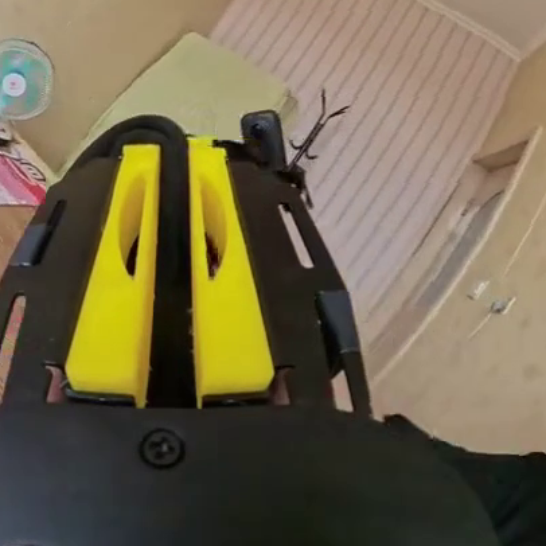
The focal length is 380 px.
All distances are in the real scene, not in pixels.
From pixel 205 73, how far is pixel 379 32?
1289mm

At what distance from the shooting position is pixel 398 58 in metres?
2.30

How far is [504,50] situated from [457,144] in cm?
81.8

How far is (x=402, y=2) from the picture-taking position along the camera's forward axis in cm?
221.4

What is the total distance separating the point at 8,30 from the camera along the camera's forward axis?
1122 mm

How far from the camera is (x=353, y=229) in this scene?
2.55m

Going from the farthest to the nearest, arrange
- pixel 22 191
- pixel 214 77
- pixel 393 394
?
pixel 214 77 → pixel 393 394 → pixel 22 191

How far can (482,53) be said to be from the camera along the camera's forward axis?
222.7cm

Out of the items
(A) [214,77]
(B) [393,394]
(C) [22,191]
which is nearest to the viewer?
(C) [22,191]

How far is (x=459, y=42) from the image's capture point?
2.23 m

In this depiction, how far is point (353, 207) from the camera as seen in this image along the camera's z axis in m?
2.52

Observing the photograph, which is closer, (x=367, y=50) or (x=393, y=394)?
(x=393, y=394)

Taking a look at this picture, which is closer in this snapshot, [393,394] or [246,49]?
[393,394]

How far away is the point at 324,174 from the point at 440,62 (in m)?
1.15

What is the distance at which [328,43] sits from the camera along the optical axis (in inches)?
91.36

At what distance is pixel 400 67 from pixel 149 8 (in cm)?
172.3

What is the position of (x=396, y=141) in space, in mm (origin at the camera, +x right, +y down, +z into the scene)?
(851, -817, 2408)

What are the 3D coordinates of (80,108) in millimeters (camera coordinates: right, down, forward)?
(-1136, -942, 1886)

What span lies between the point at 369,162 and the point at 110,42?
1805 mm

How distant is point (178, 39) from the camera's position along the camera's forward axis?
2.15 meters

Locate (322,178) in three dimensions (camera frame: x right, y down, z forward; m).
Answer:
(0.339, -0.614, 2.498)

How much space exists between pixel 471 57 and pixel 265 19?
1.53m

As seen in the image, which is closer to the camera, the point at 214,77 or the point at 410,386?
the point at 410,386
